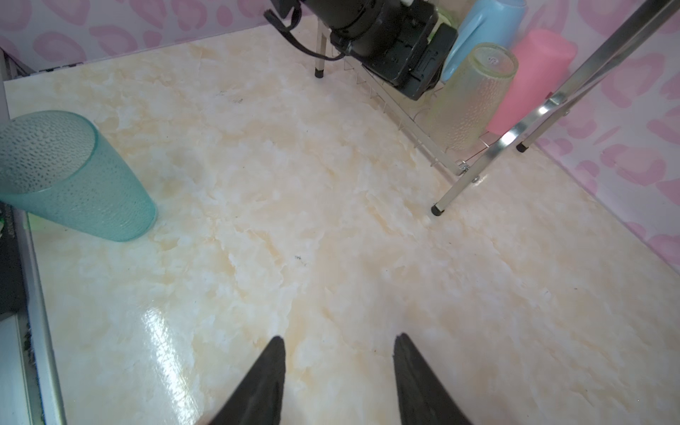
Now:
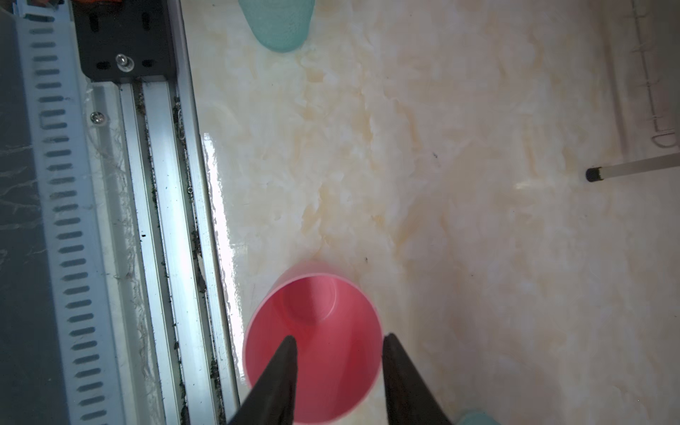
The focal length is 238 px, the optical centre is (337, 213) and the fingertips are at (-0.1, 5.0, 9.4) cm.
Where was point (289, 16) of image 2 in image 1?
[129, 211]
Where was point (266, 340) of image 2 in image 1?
out of view
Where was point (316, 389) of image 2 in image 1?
out of view
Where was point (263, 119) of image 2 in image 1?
[122, 303]
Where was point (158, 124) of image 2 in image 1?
[3, 361]
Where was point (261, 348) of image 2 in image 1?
out of view
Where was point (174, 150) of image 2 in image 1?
[21, 381]
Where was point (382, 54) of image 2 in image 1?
[227, 202]
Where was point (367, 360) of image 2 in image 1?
out of view
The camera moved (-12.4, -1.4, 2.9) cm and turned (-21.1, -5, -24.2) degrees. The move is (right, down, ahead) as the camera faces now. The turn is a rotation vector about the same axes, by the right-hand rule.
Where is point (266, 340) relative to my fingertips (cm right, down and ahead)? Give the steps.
Same point in image 1: out of view, so can't triangulate
Estimated depth ≈ 16.1 cm
Right of the camera ≈ -4.9 cm
Down from the camera ≈ 8.1 cm
From the fingertips = (right, down, depth) - fingertips = (-4.9, 8.1, 16.1) - (-0.1, 5.0, 9.4) = (-4.8, 3.1, 6.7) cm
Between the fingers? no
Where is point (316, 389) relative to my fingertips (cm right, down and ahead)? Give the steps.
Same point in image 1: out of view, so can't triangulate
Estimated depth ≈ 15.6 cm
Right of the camera ≈ -1.4 cm
Down from the camera ≈ 10.8 cm
From the fingertips = (right, down, depth) - fingertips = (-1.4, 10.8, 15.6) - (-0.1, 5.0, 9.4) = (-1.3, 5.8, 6.2) cm
Between the fingers? no
